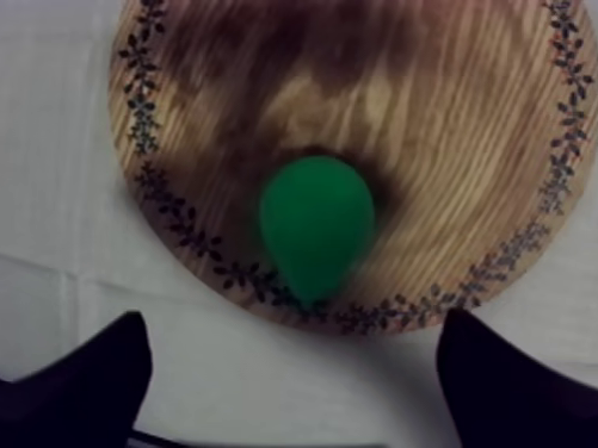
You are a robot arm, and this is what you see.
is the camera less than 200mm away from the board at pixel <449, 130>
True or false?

false

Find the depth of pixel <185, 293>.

about 301mm

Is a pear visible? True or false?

true

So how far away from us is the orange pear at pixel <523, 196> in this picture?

orange pear not found

